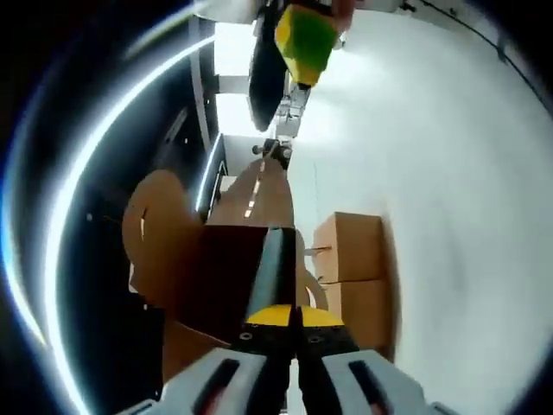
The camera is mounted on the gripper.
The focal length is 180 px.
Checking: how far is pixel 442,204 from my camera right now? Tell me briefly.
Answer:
Measured from the camera, pixel 442,204 is 14.4 centimeters away.
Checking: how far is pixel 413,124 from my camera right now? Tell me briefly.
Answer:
Measured from the camera, pixel 413,124 is 17.8 centimeters away.
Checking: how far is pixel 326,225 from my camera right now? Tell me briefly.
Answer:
Measured from the camera, pixel 326,225 is 26.5 centimeters away.
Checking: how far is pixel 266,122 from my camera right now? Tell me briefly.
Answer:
Measured from the camera, pixel 266,122 is 11.0 centimeters away.
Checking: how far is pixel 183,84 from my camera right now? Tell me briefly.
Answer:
Measured from the camera, pixel 183,84 is 215.6 centimeters away.
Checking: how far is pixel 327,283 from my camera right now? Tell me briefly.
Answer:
Measured from the camera, pixel 327,283 is 23.9 centimeters away.
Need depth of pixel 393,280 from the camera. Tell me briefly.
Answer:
Looking through the camera, pixel 393,280 is about 21.4 centimeters away.
